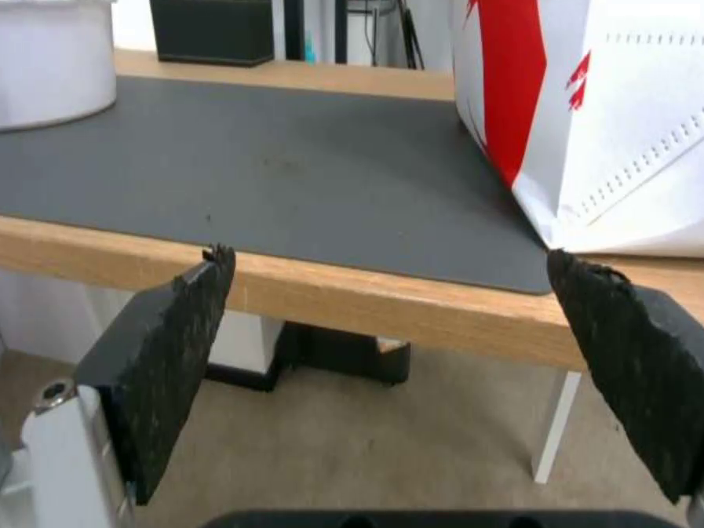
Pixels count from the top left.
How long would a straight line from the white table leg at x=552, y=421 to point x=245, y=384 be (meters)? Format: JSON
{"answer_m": 0.914}

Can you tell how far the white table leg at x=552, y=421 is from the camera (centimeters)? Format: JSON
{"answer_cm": 96.9}

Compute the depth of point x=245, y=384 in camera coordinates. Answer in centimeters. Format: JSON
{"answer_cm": 126.2}

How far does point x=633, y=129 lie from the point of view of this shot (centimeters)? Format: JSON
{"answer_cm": 21.6}

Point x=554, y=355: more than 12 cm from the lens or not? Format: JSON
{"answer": true}

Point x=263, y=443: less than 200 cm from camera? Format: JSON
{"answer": true}

